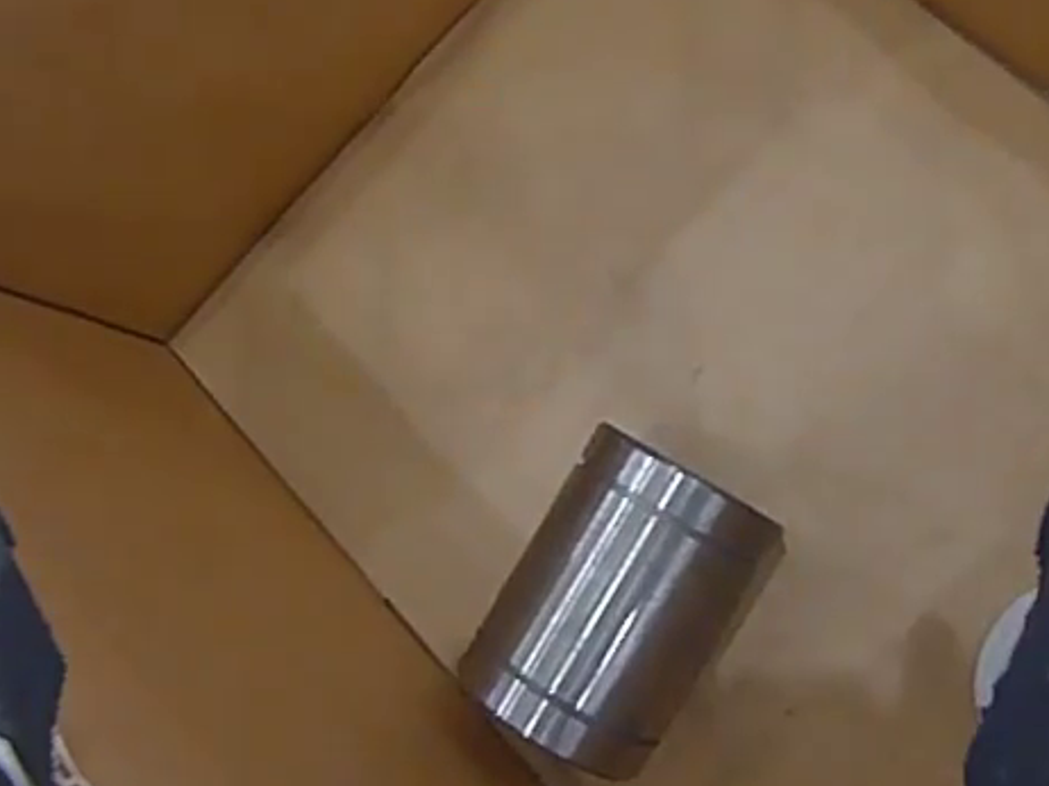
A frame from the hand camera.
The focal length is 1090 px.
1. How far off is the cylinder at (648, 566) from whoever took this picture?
approximately 22 cm
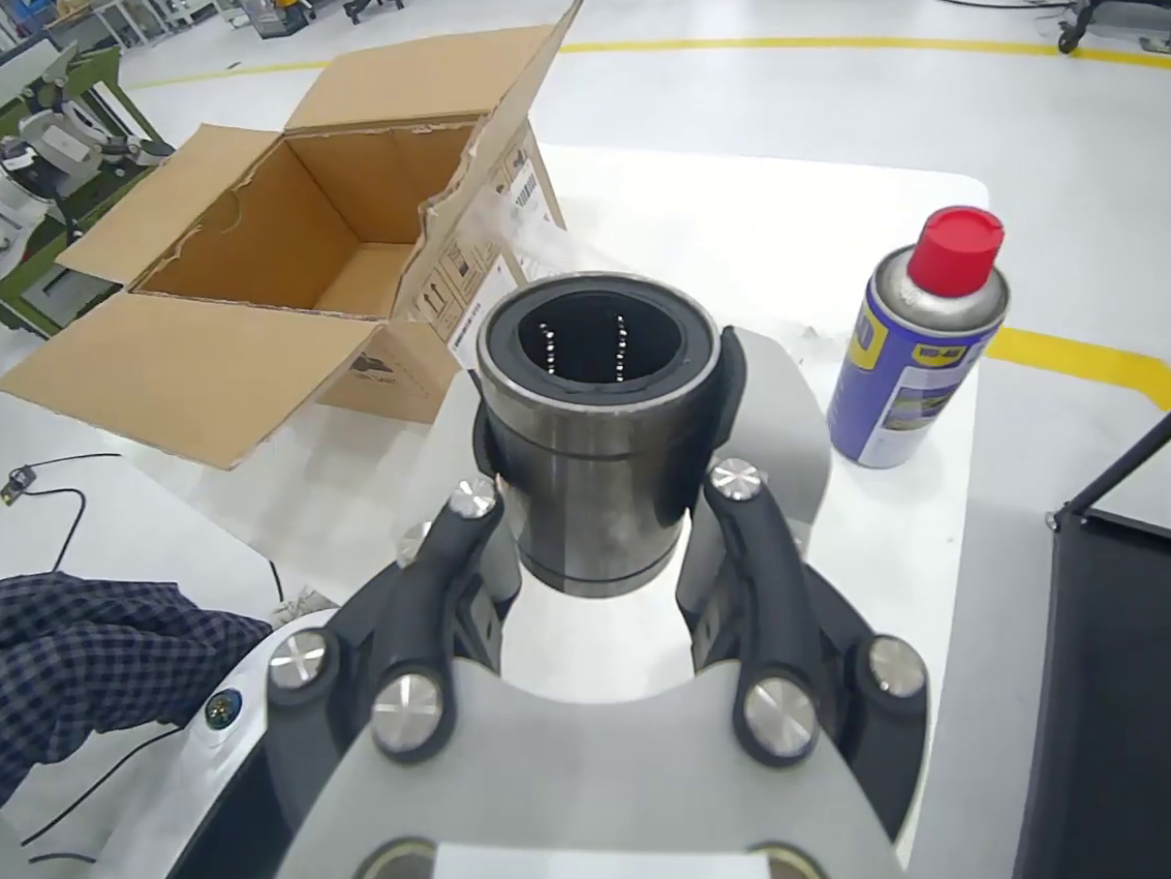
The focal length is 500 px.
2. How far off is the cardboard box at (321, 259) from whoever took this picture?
approximately 58 cm
